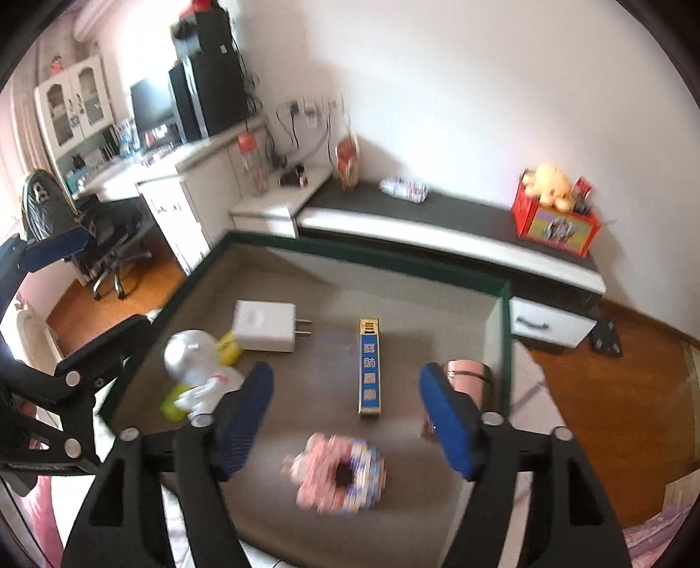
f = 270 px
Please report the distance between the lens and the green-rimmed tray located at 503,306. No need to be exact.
It's 192 mm away.
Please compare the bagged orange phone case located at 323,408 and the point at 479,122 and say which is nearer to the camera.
I can't spot any bagged orange phone case.
